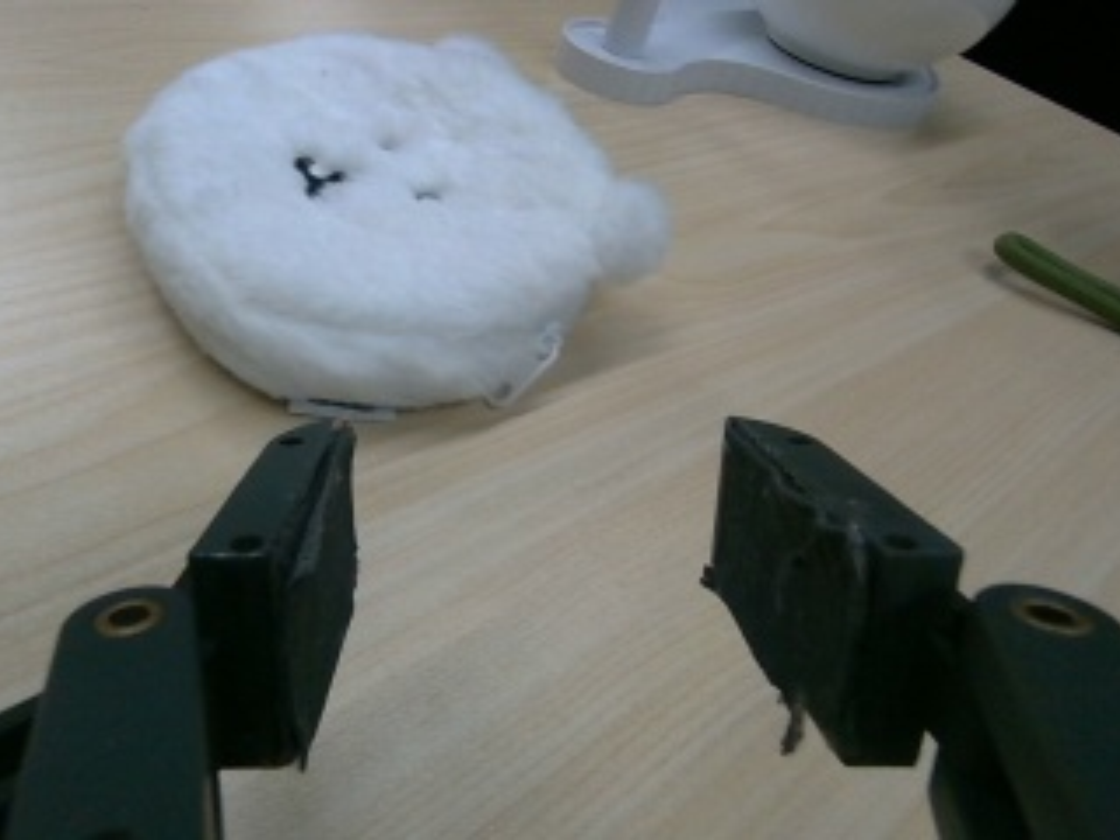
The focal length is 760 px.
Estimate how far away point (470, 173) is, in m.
0.207
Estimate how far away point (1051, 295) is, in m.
0.302
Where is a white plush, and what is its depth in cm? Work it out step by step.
Pixel: (386, 218)
Edge pixels: (131, 222), (666, 222)
Apparent span = 666 - 131 = 535 px
True span: about 13.6 cm
Distance from the camera = focal length * true span / apparent span = 760 * 13.6 / 535 = 19.3 cm
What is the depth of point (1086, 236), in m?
0.352
